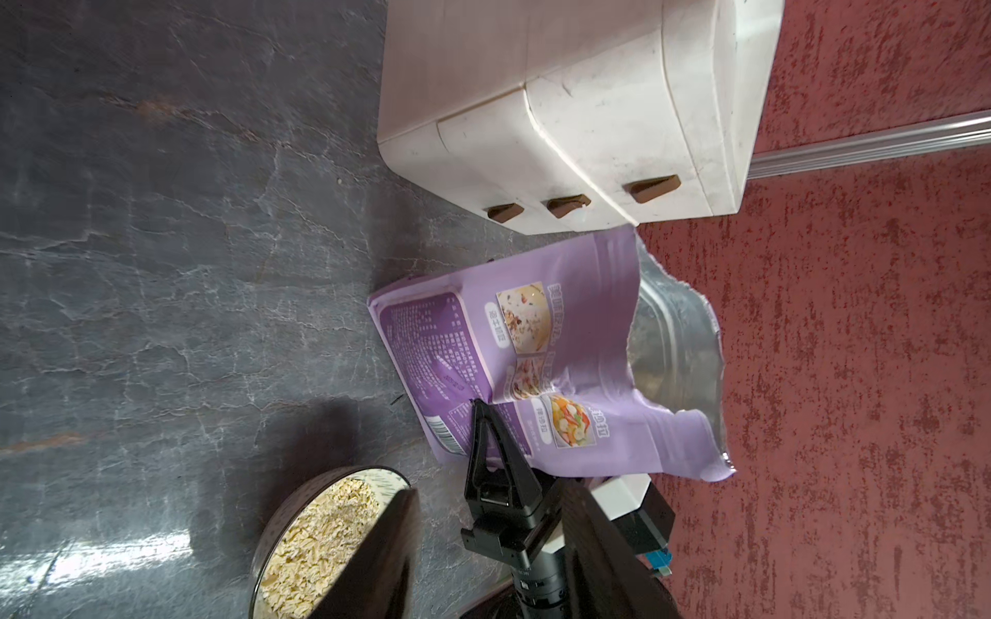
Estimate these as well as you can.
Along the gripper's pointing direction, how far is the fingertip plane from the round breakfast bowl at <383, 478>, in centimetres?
Approximately 11.5 cm.

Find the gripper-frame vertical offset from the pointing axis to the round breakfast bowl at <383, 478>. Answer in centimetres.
13.5 cm down.

